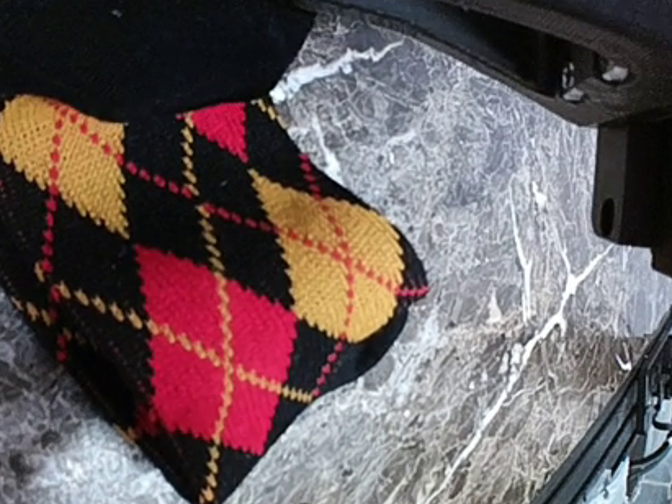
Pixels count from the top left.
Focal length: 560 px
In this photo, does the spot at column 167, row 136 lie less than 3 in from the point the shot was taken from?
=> no
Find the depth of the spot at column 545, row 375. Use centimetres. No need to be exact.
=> About 30 cm from the camera.
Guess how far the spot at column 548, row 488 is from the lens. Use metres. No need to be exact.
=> 0.31 m from the camera.
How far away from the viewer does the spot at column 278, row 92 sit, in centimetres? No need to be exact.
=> 16 cm from the camera.
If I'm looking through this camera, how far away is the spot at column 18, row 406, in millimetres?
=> Maybe 105 mm.
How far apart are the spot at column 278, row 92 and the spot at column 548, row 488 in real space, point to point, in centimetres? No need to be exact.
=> Close to 29 cm.
